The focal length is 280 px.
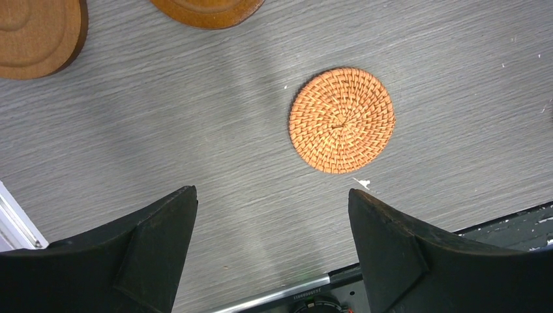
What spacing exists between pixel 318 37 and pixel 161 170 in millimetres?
184

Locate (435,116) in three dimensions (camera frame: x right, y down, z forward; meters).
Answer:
(0.154, -0.041, 0.271)

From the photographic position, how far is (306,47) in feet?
0.78

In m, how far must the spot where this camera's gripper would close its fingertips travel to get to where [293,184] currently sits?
0.14

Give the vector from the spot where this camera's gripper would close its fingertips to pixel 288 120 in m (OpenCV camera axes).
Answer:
(0.014, -0.053, 0.109)

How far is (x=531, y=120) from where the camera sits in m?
0.28

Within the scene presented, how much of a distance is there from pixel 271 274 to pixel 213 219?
9.8cm

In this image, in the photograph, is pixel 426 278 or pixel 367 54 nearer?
pixel 426 278

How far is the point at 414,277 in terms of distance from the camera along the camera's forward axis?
3.08 inches

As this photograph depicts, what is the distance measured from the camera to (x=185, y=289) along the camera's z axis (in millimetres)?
317

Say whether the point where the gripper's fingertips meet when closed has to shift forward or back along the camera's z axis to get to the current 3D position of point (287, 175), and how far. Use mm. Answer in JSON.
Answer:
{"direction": "forward", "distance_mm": 129}

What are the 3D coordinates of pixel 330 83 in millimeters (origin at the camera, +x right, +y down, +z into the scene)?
(47, -64, 243)

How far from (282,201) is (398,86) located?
0.511ft

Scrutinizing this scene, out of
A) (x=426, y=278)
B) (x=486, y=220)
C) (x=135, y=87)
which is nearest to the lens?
(x=426, y=278)

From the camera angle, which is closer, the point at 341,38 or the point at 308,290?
the point at 341,38

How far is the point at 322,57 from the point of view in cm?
24.1

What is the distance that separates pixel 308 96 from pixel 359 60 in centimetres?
5.5

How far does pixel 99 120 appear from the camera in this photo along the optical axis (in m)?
0.24

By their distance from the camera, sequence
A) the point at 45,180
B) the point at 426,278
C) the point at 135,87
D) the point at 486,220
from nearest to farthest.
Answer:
1. the point at 426,278
2. the point at 135,87
3. the point at 45,180
4. the point at 486,220

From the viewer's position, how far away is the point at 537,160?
0.987 feet

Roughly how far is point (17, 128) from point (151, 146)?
0.11 metres

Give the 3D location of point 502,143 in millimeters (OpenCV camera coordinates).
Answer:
(235, -16, 289)

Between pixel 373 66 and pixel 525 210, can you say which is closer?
pixel 373 66

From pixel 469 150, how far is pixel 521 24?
0.12 m

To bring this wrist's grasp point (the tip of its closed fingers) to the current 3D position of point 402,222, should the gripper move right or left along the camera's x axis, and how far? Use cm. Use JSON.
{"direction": "right", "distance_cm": 4.5}

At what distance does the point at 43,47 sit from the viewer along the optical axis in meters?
0.21

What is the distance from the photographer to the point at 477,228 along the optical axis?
0.33 metres
